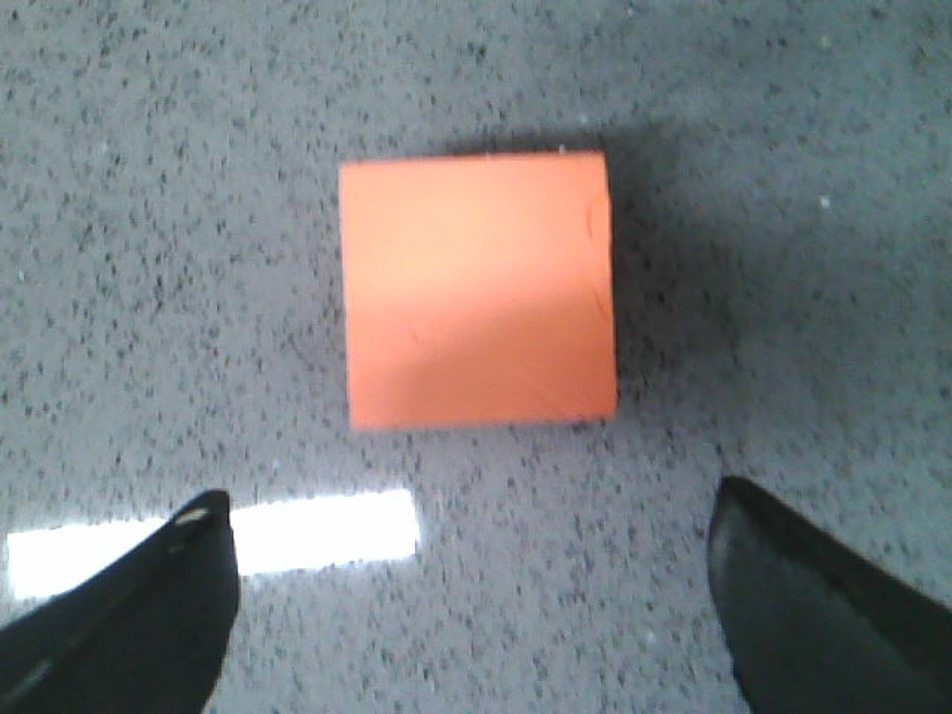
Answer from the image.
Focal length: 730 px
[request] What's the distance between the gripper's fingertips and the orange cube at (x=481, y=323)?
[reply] My estimate: 2.3 in.
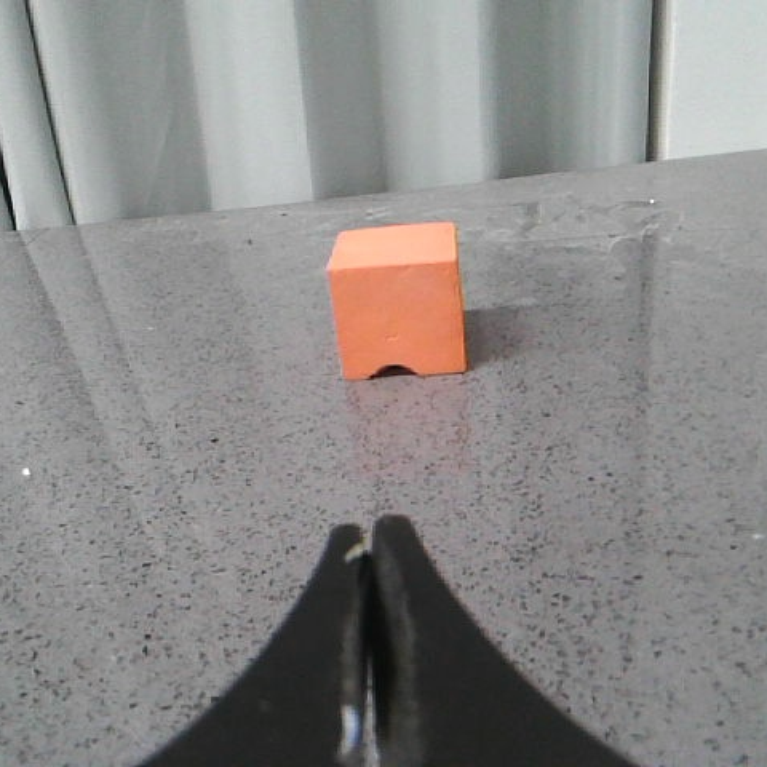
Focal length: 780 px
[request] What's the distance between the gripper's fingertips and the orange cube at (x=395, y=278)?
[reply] My estimate: 9.8 in.
